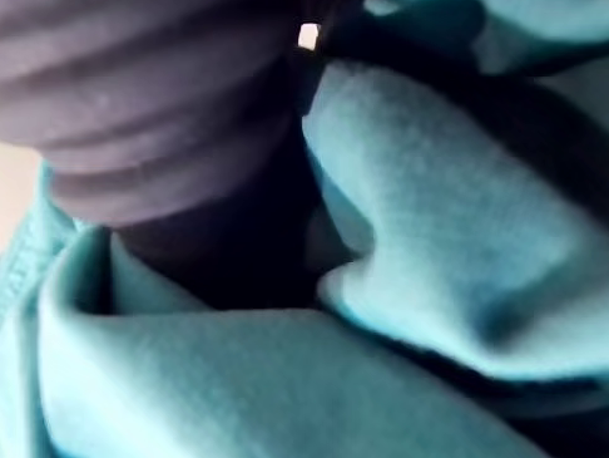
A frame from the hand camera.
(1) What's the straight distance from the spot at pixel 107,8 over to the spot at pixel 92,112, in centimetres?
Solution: 1.4 centimetres
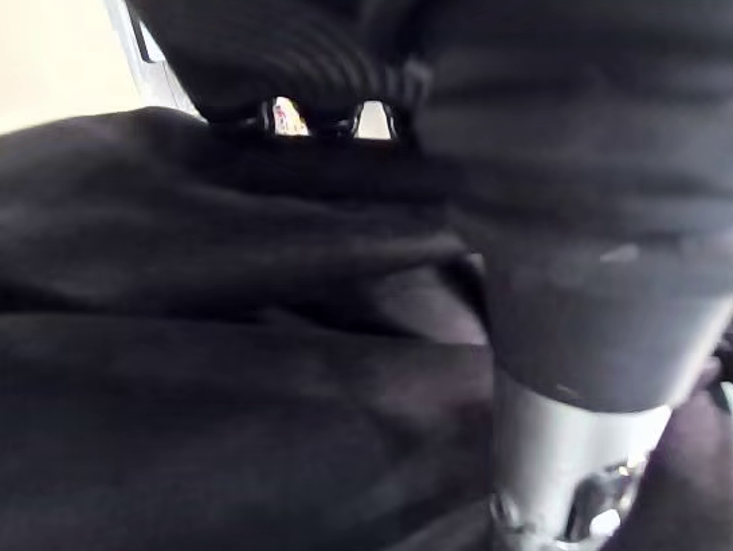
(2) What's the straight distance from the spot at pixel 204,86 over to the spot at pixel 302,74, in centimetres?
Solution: 2.1 centimetres
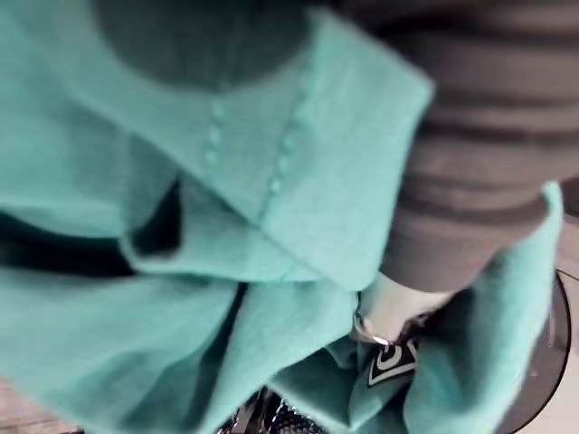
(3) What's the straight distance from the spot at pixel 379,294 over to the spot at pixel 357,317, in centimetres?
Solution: 1.6 centimetres
